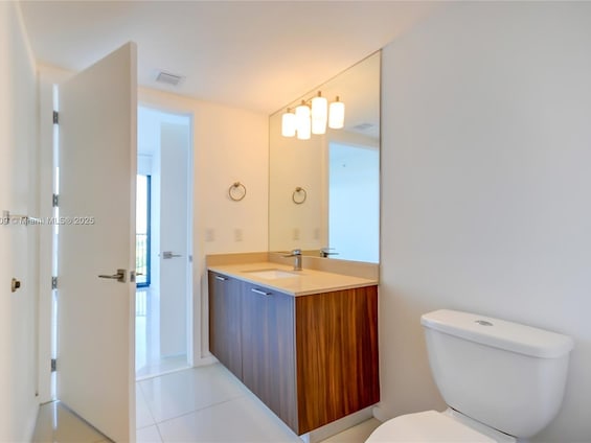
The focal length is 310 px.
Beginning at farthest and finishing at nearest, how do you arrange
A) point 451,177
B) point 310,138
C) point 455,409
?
point 310,138 > point 451,177 > point 455,409

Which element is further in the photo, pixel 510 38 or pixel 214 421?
pixel 214 421

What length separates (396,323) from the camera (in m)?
1.76

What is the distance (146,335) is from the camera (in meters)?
3.39

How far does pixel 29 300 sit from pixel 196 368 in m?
1.32

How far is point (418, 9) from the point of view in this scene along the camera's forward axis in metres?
1.55

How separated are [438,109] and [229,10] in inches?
46.4

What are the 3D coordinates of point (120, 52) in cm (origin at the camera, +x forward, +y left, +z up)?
(157, 90, 87)

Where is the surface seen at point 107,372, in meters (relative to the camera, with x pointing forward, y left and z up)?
(1.66, 1.02, -0.82)

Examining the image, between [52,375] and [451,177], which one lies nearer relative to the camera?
[451,177]

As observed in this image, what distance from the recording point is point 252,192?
2890 millimetres

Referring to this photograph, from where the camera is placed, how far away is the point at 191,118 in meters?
2.59

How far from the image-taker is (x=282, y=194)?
282 cm

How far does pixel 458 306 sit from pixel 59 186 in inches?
97.1

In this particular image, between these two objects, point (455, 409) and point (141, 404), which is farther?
point (141, 404)

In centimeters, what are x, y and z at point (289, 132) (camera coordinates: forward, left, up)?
(248, 5, 73)

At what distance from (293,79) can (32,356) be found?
247cm

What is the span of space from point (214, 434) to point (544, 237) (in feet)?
6.26

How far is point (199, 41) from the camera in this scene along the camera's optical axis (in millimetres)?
1795

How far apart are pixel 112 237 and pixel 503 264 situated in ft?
6.20

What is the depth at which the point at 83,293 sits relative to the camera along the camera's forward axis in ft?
5.84

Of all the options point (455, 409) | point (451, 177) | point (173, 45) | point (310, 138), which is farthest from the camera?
point (310, 138)

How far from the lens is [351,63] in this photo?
6.67 feet
